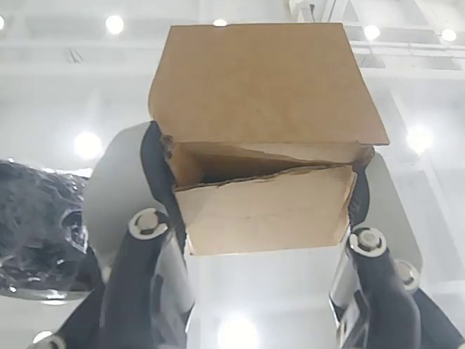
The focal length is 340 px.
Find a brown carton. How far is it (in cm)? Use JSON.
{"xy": [265, 115], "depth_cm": 11.4}
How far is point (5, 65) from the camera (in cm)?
650.0
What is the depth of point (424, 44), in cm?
752.6
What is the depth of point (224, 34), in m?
0.147
